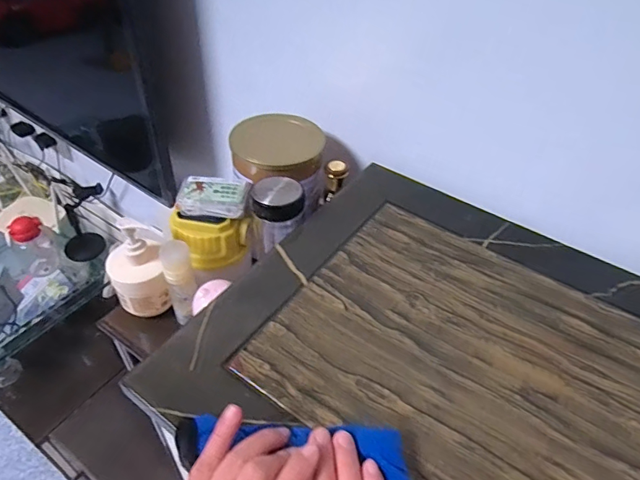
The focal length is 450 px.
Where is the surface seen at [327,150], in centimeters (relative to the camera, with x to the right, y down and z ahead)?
(1.0, -12.5, 63.0)

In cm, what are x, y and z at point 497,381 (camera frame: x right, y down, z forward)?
(16.2, 12.9, 41.4)

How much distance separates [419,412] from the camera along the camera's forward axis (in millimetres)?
389

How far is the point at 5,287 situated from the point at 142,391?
3.070 feet

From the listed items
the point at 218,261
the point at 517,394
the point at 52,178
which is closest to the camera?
the point at 517,394

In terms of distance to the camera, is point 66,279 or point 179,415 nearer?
point 179,415

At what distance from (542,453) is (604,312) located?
185 mm

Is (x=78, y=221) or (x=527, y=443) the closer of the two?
(x=527, y=443)

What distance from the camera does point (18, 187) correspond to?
1.492 m

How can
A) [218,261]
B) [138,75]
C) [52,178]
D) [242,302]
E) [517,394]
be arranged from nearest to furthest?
[517,394]
[242,302]
[218,261]
[138,75]
[52,178]

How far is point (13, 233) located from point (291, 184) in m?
0.961

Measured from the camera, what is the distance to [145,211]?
130.6 centimetres

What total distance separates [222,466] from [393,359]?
17.9 cm

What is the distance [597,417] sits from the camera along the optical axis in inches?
15.41

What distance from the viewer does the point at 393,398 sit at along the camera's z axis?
1.301 feet

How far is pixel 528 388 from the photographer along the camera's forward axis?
1.344ft

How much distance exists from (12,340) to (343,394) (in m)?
1.140

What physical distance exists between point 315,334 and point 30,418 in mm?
1248

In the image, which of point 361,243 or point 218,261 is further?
point 218,261

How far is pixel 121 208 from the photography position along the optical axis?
4.281ft

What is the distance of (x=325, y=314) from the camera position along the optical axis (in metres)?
0.455

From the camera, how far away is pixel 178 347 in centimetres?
41.5

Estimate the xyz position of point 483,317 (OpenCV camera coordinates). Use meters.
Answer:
(0.167, 0.079, 0.463)
